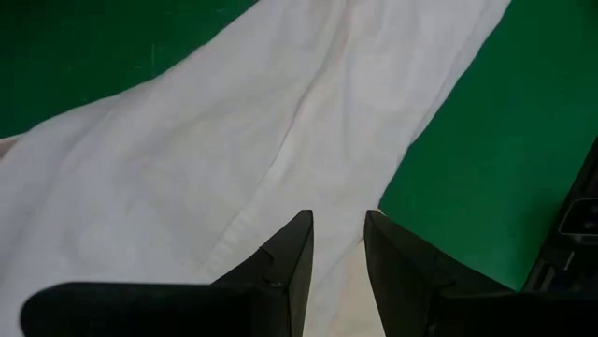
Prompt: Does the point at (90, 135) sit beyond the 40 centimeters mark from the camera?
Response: no

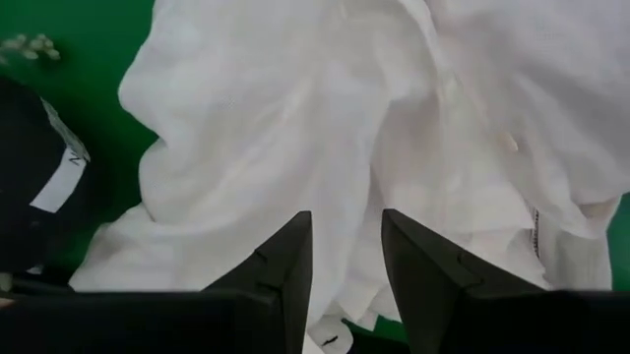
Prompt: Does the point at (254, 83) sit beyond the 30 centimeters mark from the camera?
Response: no

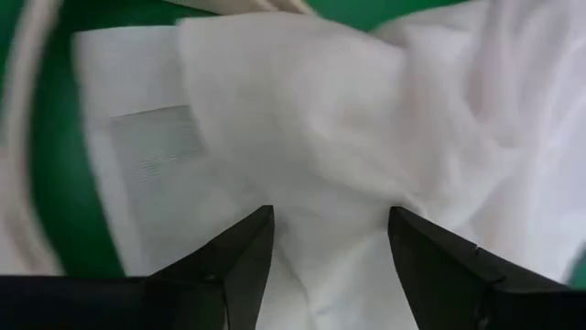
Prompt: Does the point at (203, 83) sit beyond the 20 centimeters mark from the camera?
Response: no

